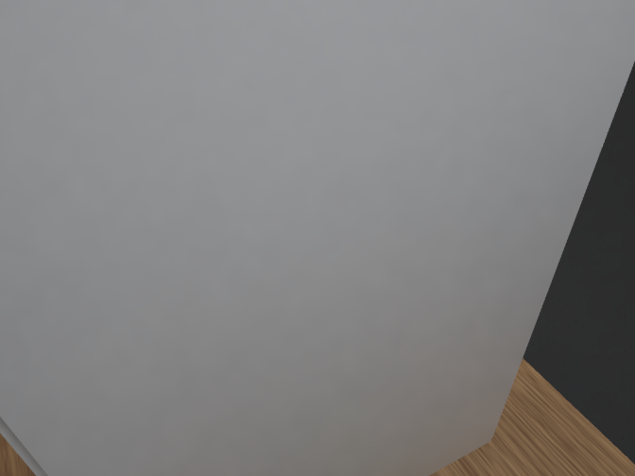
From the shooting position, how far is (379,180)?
0.313 metres

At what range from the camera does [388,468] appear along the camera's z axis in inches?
23.26

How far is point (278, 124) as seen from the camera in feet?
0.839

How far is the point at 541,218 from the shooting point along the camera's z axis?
427mm

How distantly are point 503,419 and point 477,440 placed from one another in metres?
0.071

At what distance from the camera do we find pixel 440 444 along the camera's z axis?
2.040ft

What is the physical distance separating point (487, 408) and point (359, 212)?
413 mm

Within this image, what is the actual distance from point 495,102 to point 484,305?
21.0cm

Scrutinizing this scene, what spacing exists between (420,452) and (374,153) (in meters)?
0.438

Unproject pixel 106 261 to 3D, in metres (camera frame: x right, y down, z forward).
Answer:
(-0.105, 0.011, 0.254)

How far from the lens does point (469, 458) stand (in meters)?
0.684

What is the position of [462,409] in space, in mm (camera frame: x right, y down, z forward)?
(163, 193, 589)

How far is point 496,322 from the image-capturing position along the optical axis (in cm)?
50.0

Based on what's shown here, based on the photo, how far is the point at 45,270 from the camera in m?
0.241

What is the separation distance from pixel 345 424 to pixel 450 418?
0.557 ft

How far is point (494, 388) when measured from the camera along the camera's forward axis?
0.597 m

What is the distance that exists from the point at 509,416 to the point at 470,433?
0.115 metres

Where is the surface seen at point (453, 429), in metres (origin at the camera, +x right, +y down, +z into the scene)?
(0.159, 0.224, 0.612)
